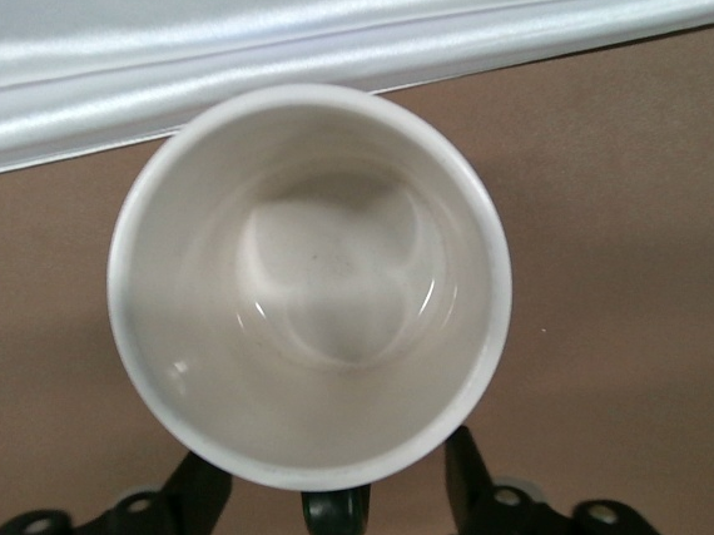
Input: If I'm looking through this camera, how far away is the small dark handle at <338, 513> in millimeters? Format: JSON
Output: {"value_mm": 136}
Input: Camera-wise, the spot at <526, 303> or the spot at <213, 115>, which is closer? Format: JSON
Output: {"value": "spot at <213, 115>"}
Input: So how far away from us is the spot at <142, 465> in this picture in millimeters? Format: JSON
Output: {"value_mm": 213}
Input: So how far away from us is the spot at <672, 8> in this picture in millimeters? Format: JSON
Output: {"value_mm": 176}
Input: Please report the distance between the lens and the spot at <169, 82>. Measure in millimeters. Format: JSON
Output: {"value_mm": 191}
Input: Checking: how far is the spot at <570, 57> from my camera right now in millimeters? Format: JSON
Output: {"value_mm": 188}
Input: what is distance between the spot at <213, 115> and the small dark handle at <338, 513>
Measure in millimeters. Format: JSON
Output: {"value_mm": 111}
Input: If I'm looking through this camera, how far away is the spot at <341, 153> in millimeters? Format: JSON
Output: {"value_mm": 164}
